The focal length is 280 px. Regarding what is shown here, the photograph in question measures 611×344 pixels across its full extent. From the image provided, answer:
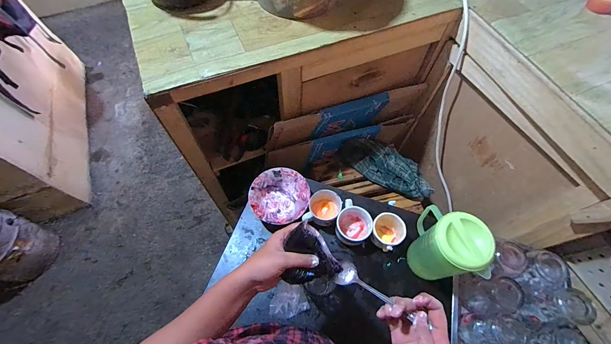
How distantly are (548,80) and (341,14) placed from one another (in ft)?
1.567

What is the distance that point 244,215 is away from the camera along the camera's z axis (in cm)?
76.6

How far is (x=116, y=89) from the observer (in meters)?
1.992

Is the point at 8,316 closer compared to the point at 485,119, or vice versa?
the point at 485,119

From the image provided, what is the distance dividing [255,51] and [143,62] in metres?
0.240

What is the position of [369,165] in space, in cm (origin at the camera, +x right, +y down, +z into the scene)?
(21.5, -2.1, 94.2)

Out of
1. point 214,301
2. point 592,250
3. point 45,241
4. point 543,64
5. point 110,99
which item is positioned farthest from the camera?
point 110,99

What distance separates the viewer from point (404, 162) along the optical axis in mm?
936

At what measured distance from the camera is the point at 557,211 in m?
0.684

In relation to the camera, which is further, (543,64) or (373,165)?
(373,165)

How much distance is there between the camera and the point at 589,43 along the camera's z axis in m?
0.656

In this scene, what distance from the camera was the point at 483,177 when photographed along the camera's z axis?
0.869 meters

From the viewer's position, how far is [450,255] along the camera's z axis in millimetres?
528

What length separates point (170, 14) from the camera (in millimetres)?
676

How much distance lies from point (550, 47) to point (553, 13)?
154 mm

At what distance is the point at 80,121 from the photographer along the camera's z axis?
1799mm

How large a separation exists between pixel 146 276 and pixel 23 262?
1.852ft

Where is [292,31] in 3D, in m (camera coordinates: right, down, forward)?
(-0.031, -0.325, 0.649)

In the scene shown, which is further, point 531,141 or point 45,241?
point 45,241

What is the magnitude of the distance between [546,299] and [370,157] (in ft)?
1.832

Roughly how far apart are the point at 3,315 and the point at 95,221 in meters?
0.611

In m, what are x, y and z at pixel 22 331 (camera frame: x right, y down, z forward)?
(-1.433, 0.807, 1.422)

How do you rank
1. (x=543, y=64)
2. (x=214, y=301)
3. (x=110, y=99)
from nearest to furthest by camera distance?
(x=214, y=301), (x=543, y=64), (x=110, y=99)
